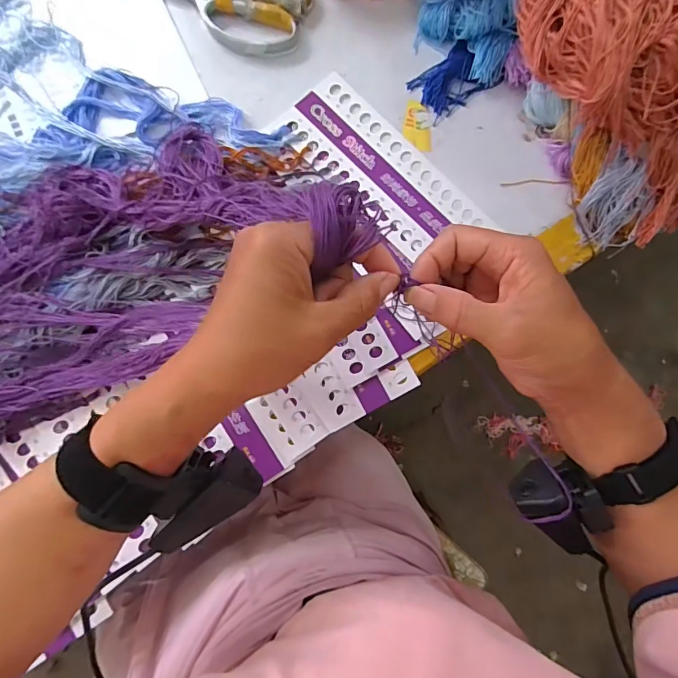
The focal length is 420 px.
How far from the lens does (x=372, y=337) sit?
0.367m

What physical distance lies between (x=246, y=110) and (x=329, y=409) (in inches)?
11.43

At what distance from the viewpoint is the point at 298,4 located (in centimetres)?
40.6

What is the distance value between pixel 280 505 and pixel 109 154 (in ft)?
1.211

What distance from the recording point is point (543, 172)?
38.3 cm

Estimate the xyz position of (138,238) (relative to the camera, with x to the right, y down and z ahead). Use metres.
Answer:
(-0.163, -0.082, 0.363)

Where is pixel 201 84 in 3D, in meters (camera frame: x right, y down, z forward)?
(-0.126, -0.237, 0.407)

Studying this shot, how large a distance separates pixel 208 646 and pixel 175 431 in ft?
0.710

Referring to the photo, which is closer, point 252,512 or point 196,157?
point 196,157

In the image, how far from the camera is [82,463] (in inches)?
8.52

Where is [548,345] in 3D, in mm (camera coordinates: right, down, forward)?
(108, 3, 204)

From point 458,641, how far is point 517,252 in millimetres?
203

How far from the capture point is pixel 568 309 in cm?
21.4

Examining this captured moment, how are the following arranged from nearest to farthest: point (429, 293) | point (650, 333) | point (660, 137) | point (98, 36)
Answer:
point (429, 293) → point (660, 137) → point (98, 36) → point (650, 333)

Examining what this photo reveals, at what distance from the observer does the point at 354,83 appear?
405mm

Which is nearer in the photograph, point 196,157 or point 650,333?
point 196,157

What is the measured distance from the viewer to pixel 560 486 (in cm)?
24.2

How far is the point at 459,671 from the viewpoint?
18.6 centimetres

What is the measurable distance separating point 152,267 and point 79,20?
0.824ft

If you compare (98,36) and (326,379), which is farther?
(98,36)

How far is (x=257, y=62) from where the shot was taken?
0.406m

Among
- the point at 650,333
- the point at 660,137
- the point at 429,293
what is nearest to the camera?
the point at 429,293

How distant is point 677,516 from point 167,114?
0.512 metres
